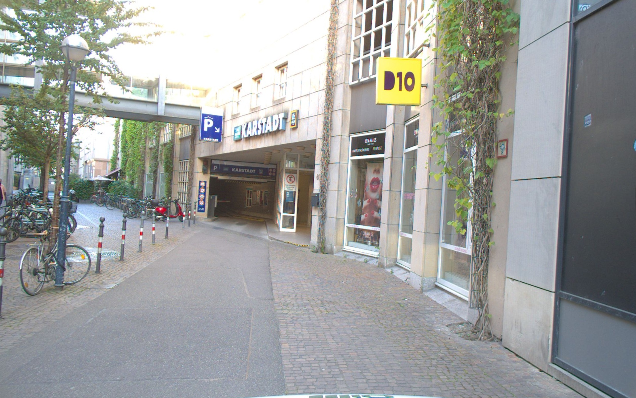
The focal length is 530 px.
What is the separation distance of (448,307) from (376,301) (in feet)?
3.53

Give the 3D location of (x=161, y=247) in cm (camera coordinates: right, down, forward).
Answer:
(-479, 146, 1579)

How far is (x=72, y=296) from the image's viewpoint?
27.3ft

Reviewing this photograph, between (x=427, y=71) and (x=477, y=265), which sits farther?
(x=427, y=71)

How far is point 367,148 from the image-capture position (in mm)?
14374

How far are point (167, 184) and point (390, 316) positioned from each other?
2878cm

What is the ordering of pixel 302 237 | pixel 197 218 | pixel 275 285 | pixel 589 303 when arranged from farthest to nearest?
pixel 197 218
pixel 302 237
pixel 275 285
pixel 589 303

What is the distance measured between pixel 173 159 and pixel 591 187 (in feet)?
103

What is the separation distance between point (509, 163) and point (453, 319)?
87.4 inches

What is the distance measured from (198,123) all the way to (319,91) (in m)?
13.4

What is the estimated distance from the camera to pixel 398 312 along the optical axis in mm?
7478

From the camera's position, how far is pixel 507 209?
6172 mm

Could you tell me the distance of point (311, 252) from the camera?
15208 mm

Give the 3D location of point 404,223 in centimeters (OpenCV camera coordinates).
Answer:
(191, 61, 1248)

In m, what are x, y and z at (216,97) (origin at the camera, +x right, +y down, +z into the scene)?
(-5.23, -4.62, 26.26)

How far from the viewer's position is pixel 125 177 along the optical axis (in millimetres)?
51977

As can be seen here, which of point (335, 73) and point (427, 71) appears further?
point (335, 73)

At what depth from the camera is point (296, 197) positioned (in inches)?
1046

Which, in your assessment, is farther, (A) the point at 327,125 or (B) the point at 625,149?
(A) the point at 327,125

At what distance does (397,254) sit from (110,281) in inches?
244

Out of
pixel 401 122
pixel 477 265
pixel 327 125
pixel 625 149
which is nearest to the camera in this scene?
pixel 625 149

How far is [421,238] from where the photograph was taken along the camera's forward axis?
967cm

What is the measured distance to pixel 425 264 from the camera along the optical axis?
945 cm
